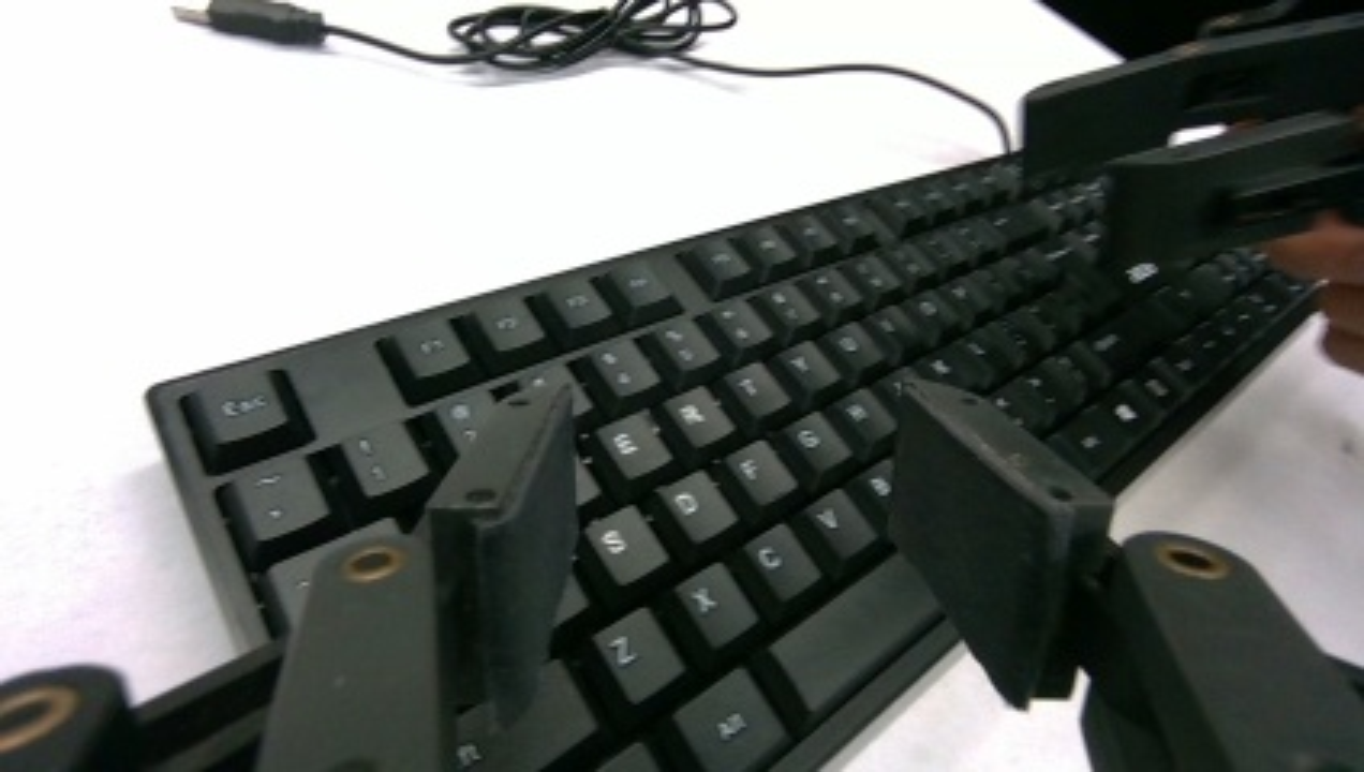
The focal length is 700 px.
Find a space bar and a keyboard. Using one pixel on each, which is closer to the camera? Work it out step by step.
Space bar: at (821, 661), depth ≈ 14.0 cm
Keyboard: at (735, 342), depth ≈ 18.2 cm
Comparison: 14.0 < 18.2
Closer to the camera: space bar
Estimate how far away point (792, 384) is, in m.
0.182
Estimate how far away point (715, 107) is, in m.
0.297
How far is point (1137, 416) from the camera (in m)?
0.215
